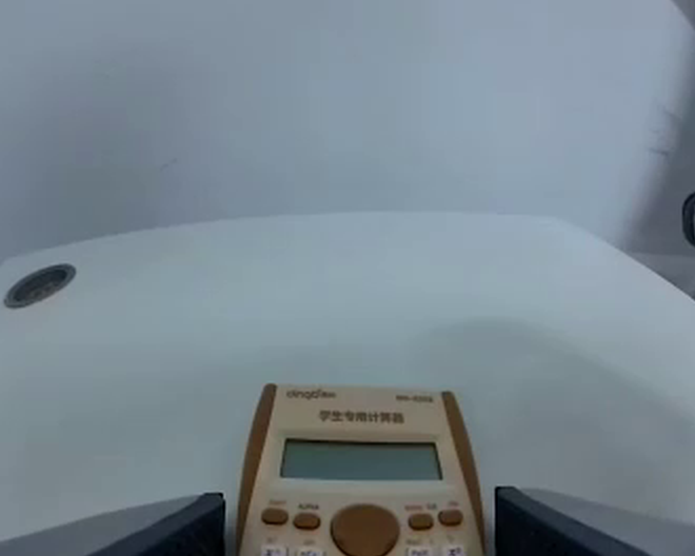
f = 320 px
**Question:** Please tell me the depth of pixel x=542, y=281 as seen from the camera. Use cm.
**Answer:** 29.2

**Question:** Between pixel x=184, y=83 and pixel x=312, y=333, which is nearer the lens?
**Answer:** pixel x=312, y=333

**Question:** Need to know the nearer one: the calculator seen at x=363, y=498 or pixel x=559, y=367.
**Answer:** calculator seen at x=363, y=498

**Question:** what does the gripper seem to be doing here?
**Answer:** it looks like it's lining up to grab or put down a calculator.

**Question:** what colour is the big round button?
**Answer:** the big round button is brown.

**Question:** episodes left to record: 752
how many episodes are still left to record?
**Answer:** there are 752 episodes left to record.

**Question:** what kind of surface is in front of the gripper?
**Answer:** a plain white tabletop

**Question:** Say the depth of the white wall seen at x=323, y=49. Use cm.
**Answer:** 38.5

